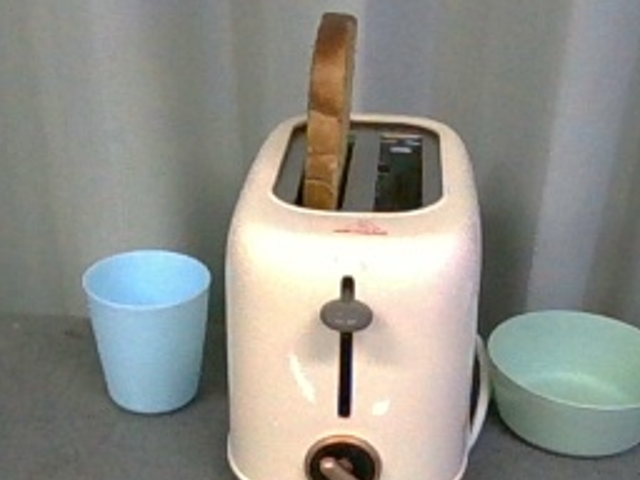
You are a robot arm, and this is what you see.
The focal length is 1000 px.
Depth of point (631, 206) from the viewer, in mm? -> about 702mm
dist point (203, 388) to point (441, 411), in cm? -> about 20.9cm
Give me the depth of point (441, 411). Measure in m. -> about 0.501m
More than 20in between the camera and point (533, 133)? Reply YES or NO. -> YES
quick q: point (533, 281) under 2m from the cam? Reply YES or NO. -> YES
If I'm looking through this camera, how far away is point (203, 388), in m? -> about 0.658m
